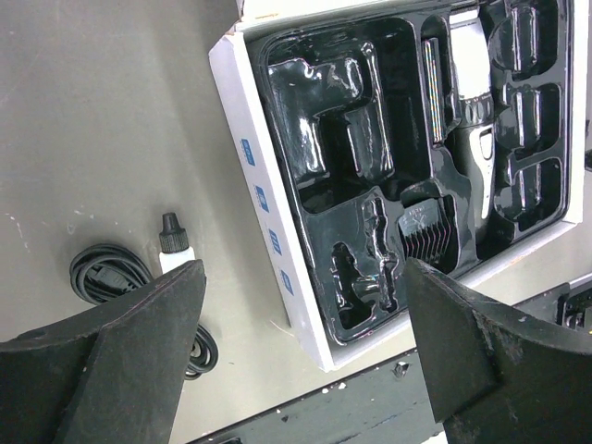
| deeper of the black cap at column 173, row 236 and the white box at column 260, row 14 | the black cap |
